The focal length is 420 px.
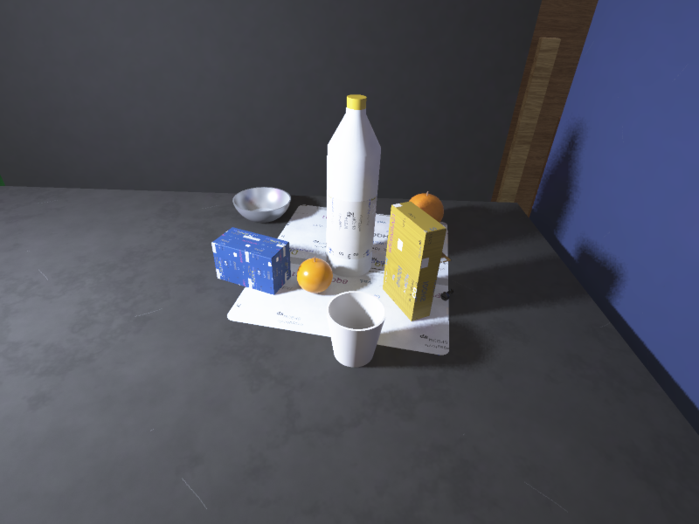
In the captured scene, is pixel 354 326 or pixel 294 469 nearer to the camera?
pixel 294 469

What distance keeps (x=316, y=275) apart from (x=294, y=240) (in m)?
0.20

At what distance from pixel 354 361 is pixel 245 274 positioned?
0.26m

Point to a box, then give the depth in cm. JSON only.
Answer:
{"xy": [412, 258], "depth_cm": 63.2}

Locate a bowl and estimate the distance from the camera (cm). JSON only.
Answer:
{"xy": [262, 203], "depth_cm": 98.5}

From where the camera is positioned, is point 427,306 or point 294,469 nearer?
point 294,469

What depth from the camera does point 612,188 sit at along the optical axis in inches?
30.66

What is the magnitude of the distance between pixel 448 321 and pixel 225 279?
39.7cm

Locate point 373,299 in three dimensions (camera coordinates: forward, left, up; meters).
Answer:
(0.598, -0.035, -0.054)

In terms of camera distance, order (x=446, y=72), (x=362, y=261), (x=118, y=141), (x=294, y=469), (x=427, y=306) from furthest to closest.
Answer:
1. (x=118, y=141)
2. (x=446, y=72)
3. (x=362, y=261)
4. (x=427, y=306)
5. (x=294, y=469)

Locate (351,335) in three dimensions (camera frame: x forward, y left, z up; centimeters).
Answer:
(54.6, -0.3, -9.7)

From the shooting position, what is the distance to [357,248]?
742mm

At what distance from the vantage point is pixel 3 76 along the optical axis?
1078 mm

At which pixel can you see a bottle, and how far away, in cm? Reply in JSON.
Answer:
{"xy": [352, 191], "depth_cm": 67.8}

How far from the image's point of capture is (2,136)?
1.17 m

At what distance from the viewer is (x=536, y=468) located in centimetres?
48.0

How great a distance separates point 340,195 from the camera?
2.253 ft

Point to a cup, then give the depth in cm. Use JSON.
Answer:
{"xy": [355, 316], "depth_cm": 62.2}

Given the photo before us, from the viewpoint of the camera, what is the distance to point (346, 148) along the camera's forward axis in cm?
64.5

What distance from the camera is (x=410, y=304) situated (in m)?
0.67

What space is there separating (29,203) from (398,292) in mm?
887
